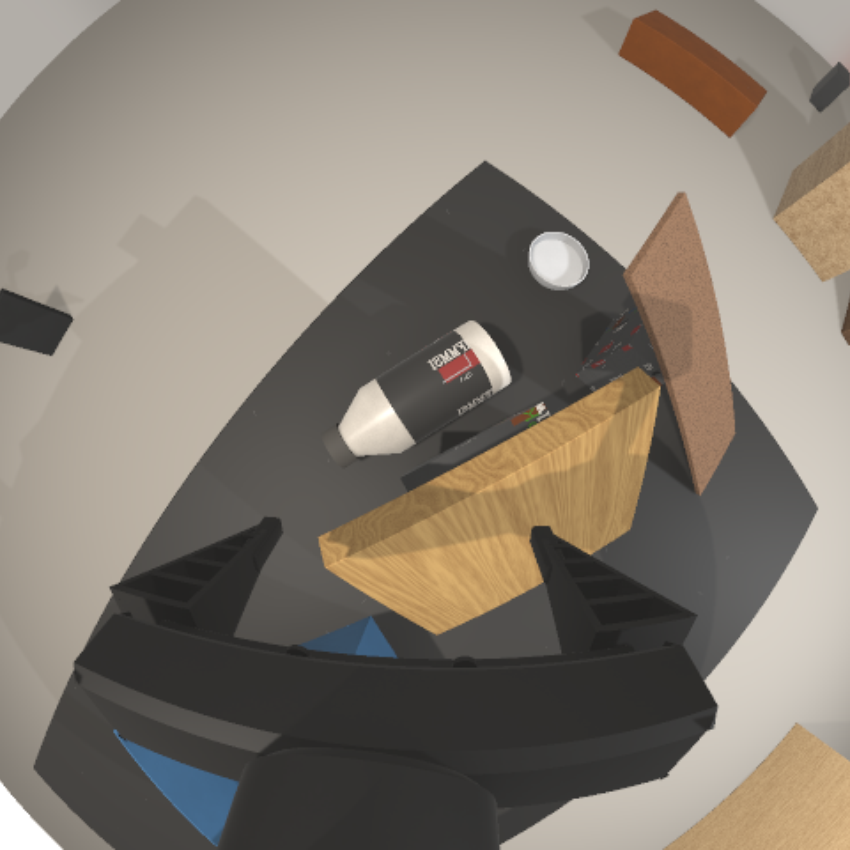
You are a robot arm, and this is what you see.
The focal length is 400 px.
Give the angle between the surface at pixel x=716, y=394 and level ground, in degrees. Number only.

39

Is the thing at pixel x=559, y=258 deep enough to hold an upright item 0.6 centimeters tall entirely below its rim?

yes

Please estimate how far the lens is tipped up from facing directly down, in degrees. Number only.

4

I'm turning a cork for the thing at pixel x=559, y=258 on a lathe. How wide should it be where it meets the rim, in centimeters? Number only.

5.0

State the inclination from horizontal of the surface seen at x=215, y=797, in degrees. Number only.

90

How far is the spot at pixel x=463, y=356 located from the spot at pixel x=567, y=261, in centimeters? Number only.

14.7

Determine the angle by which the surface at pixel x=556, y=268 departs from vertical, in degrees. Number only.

90

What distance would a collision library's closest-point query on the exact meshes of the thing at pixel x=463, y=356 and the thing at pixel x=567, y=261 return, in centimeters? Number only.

7.6

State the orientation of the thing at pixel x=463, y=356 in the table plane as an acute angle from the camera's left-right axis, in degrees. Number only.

32

